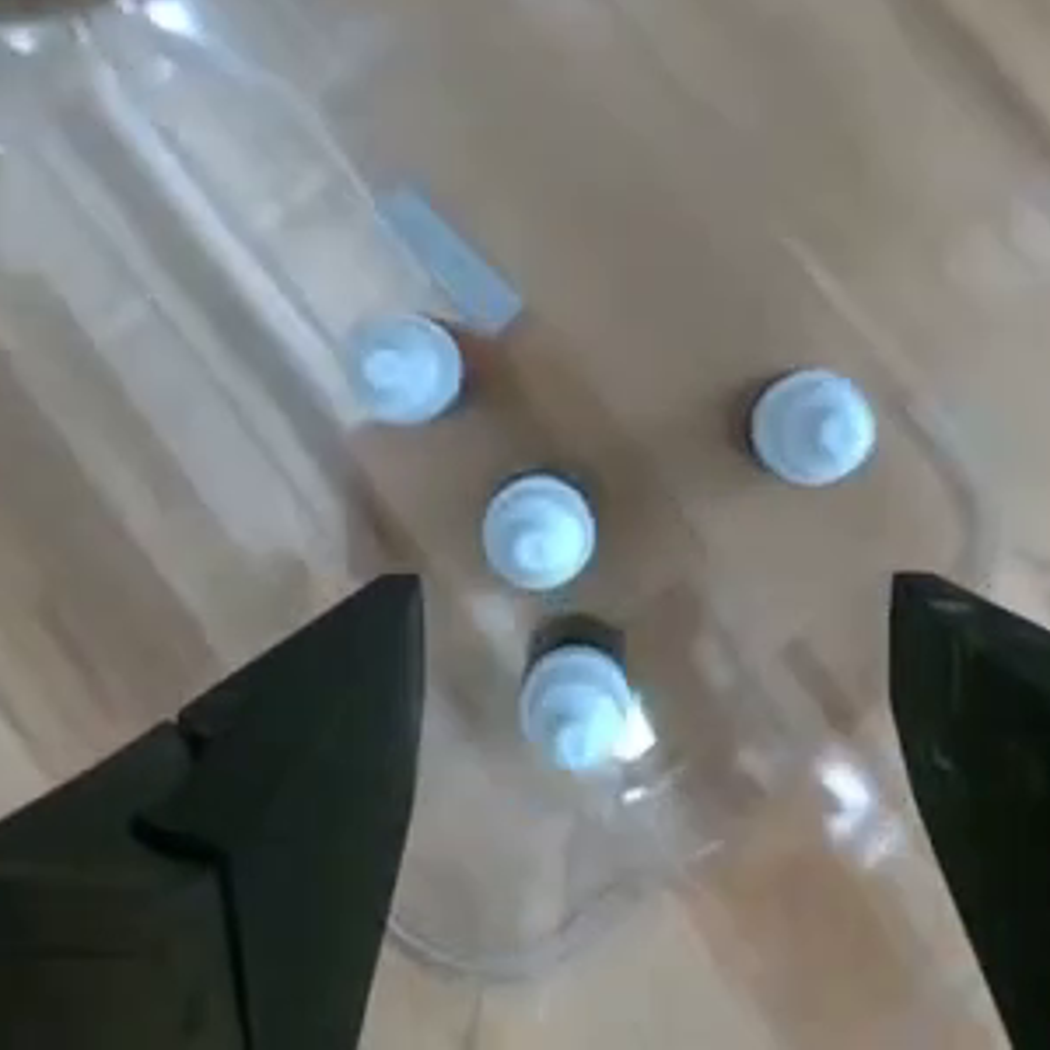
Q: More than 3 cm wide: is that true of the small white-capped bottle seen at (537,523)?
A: no
